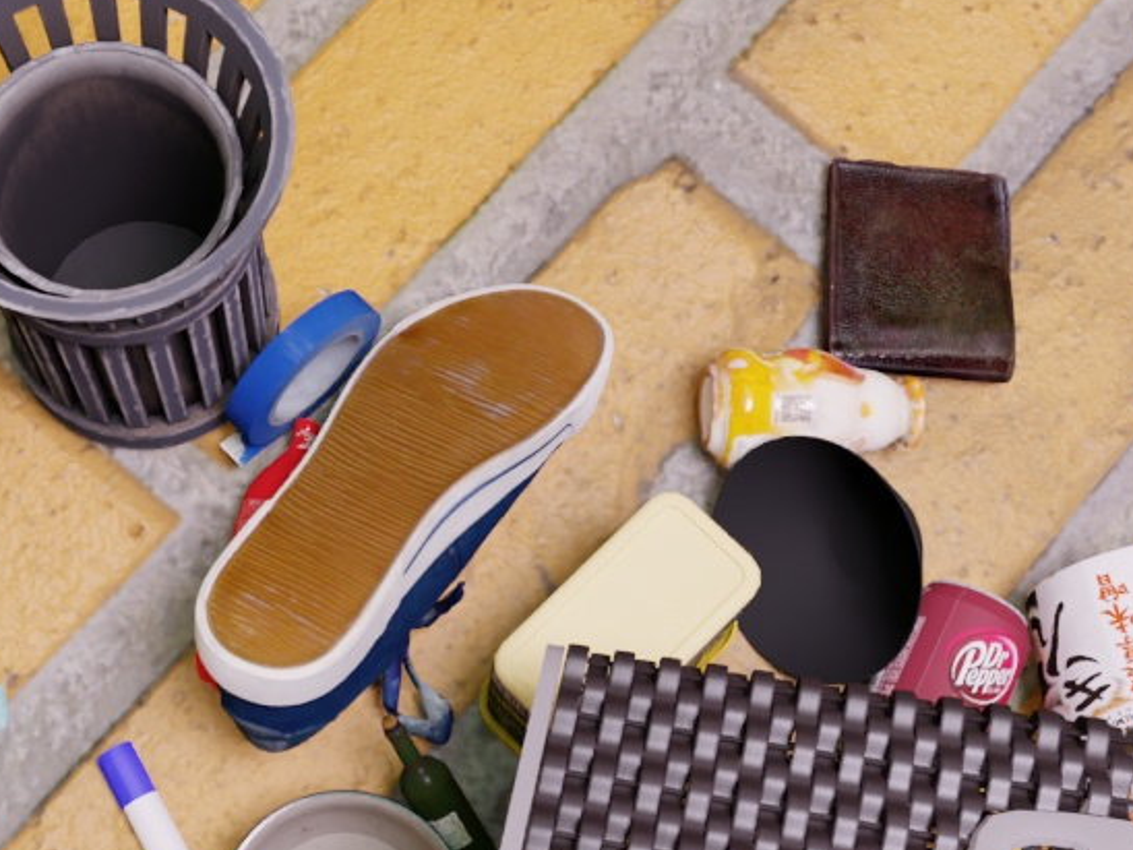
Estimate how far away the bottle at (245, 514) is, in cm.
94.0
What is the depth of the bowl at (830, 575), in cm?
93.3
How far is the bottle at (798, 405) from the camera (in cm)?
95.8
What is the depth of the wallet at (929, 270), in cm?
99.9
